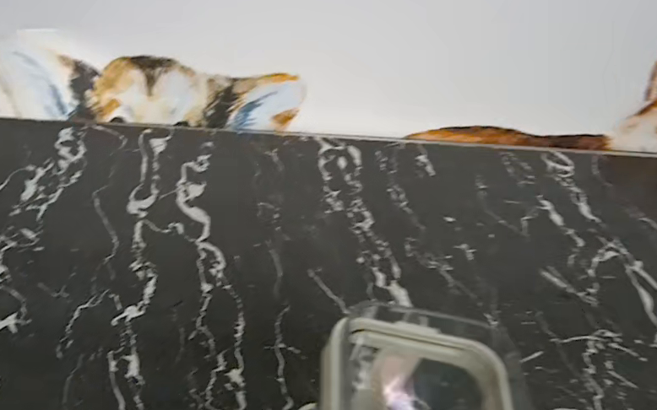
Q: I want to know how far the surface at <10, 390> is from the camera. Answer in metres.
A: 0.29 m
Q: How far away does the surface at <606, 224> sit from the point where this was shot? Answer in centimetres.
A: 55 cm
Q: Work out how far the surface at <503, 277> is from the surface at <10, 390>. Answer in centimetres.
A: 36 cm
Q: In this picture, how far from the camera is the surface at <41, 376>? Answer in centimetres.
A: 30 cm
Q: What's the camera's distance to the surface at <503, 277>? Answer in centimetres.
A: 47 cm
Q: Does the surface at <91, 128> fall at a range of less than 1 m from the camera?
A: Yes
